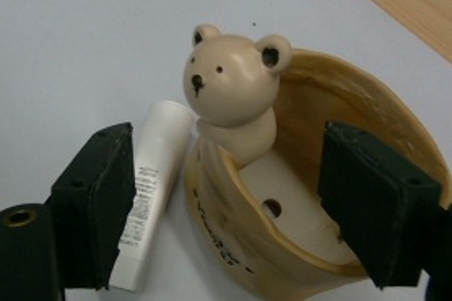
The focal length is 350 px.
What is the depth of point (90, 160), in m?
0.081
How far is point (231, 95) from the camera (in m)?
0.078
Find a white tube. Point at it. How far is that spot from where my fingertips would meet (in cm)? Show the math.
Where the fingertips would meet: pixel (225, 145), depth ≈ 11.2 cm
White tube: pixel (155, 181), depth ≈ 15.9 cm
Forward = object depth − fingertip depth = 15.9 − 11.2 = 4.7 cm
Right of the fingertips ≈ -2.8 cm
Down from the fingertips ≈ 1.9 cm
Total distance = √(forward² + right² + down²) = √(4.7² + (-2.8)² + 1.9²) = 5.8 cm
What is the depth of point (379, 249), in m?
0.074
